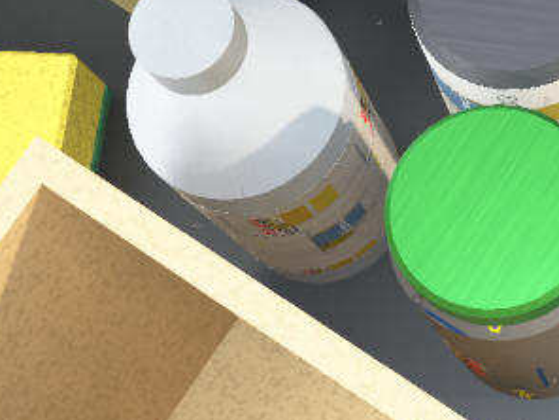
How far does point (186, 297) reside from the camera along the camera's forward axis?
463mm

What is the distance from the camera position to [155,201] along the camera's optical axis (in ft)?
1.759

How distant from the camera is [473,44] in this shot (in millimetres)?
386

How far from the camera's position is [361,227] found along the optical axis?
0.470 meters

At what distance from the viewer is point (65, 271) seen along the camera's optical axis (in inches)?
15.30

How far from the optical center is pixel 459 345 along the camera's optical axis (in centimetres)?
39.3

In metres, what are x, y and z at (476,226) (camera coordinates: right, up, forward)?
(0.053, -0.004, 0.355)

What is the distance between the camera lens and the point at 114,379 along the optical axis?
0.451 meters

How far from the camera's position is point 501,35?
385 millimetres

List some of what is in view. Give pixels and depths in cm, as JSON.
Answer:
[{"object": "can", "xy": [529, 12], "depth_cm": 38.4}]
